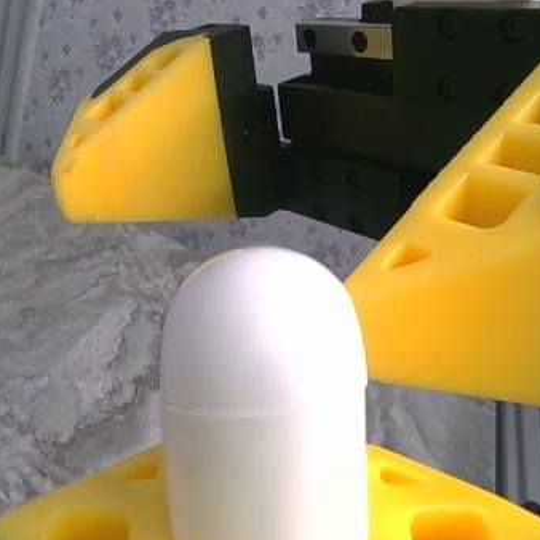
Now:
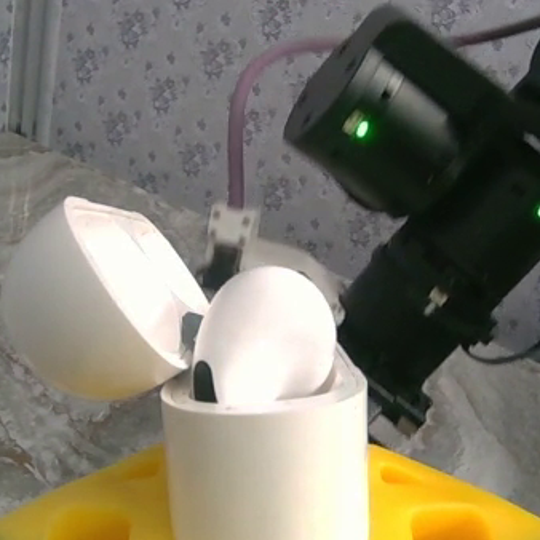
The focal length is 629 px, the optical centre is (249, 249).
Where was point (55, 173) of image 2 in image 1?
[23, 190]
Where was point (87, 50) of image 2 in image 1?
[61, 69]
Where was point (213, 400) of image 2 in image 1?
moved
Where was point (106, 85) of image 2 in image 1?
[78, 105]
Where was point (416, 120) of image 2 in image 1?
moved
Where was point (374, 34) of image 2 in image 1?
moved
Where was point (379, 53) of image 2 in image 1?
moved
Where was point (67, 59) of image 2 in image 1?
[41, 77]
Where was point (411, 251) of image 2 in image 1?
moved
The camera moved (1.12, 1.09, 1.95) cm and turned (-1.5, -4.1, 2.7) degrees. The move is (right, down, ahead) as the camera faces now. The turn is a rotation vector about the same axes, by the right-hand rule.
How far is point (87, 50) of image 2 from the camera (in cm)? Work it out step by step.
Same point in image 1: (61, 69)
Lens distortion: small
With the camera's turn undone = (61, 69) rotated by (1.5, 4.1, -2.7) degrees = (99, 63)
Shift in y = 63 - 50 = 13 px
Pixels from centre = 63 - 249 = -186 px
Depth = (focal length × move down - pixels from centre × move ahead) / shift = (629 × 1.09 - (-186) × 1.95) / 13 = (685.61 - (-362.7)) / 13 = 1048.31 / 13 = 80.6 cm
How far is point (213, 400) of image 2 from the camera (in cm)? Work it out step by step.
Same point in image 1: it moved, so can't triangulate
Estimated depth ≈ 6.0 cm
